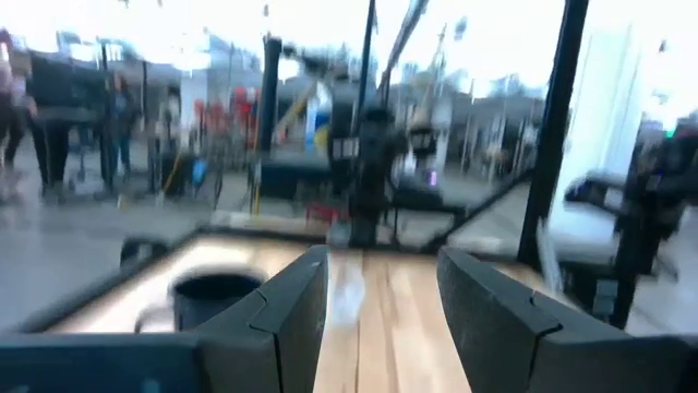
Q: How much more forward travel do the fingers need to be level with the black mug at (204, 293)? Report lengths in cm. Just the number.
A: 21.5
Q: Need the left-right offset of the black mug at (204, 293) wrt the fingertips. Report lengths in cm. Just the number. Use signs: + is right.
A: -16.5
Q: What's the image-vertical offset of the black mug at (204, 293) from the gripper's line in the wrist camera? Report lengths in cm. Just the number. Use signs: + is up.
A: -16.1
